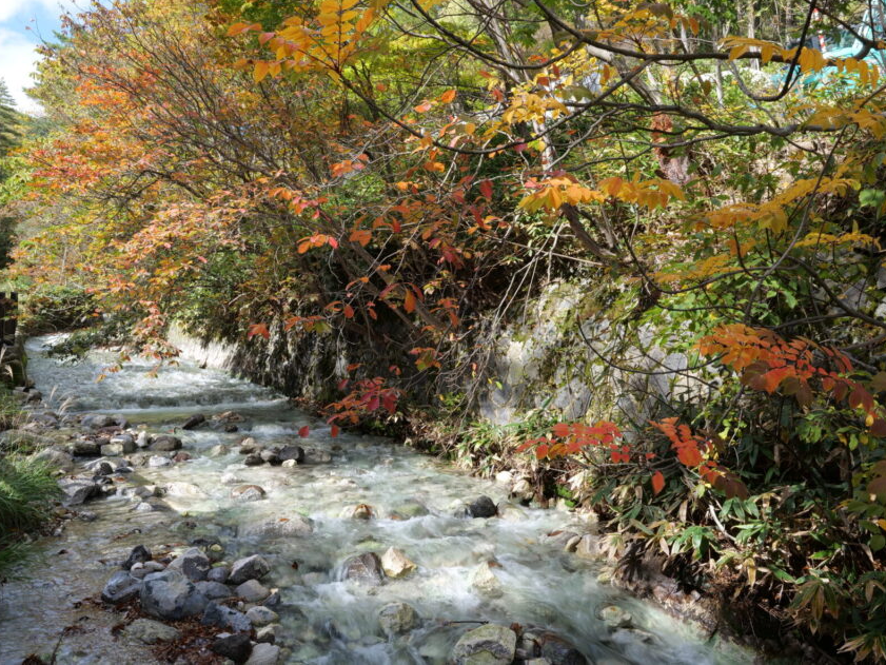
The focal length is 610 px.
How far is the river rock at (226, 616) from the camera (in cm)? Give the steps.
Opposite edges: (204, 610), (252, 627)
Actual span ≈ 32.6 cm
Span in the image = √((252 − 204)² + (627 − 610)²) = 51 px
Distance from the camera = focal length × actual span / span in the image = 610 × 32.6 / 51 = 389.9 cm
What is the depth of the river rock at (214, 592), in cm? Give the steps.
Opposite edges: (196, 590), (232, 591)
Actual span ≈ 24.5 cm
Span in the image = √((232 − 196)² + (591 − 590)²) = 36 px
Distance from the camera = focal length × actual span / span in the image = 610 × 24.5 / 36 = 415.1 cm
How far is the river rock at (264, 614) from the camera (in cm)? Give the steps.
Opposite edges: (245, 615), (279, 615)
Actual span ≈ 21.8 cm
Span in the image = 279 − 245 = 34 px
Distance from the camera = focal length × actual span / span in the image = 610 × 21.8 / 34 = 391.1 cm
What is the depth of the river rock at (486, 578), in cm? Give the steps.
Opposite edges: (486, 562), (486, 597)
Actual span ≈ 26.1 cm
Span in the image = 597 − 562 = 35 px
Distance from the camera = focal length × actual span / span in the image = 610 × 26.1 / 35 = 454.9 cm
